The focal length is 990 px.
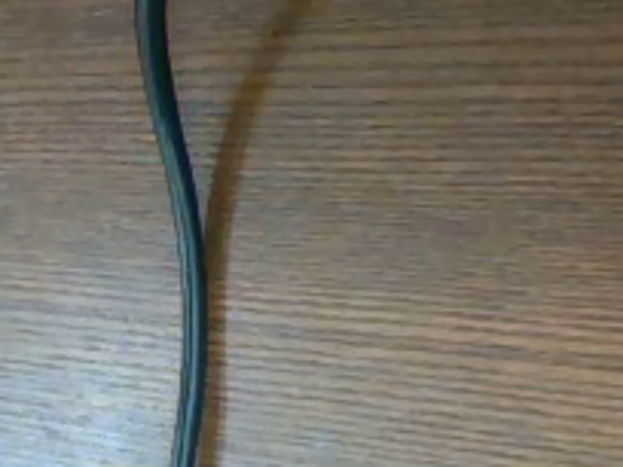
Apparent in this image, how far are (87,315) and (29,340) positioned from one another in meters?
0.02

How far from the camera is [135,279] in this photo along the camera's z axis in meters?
0.21

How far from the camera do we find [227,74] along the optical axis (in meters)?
0.19

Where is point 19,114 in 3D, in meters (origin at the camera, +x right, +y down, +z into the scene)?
(-0.056, -0.024, 0.218)

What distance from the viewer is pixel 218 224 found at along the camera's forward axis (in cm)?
19.7

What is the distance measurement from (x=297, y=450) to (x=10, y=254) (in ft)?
0.25

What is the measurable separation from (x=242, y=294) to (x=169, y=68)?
44mm

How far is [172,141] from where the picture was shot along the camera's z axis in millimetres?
195

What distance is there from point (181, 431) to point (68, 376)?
0.03m

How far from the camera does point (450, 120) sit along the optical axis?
166mm

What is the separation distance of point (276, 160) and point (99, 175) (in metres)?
0.04

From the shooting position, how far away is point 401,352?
18.1 cm

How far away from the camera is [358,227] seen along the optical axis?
18.0 cm

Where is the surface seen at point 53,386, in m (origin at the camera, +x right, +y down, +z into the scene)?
(-0.054, 0.033, 0.232)

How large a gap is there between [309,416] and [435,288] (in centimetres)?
4.0

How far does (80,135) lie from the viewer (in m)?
0.21

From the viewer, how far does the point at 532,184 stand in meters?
0.16

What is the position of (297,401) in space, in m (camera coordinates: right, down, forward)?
(-0.002, 0.032, 0.196)
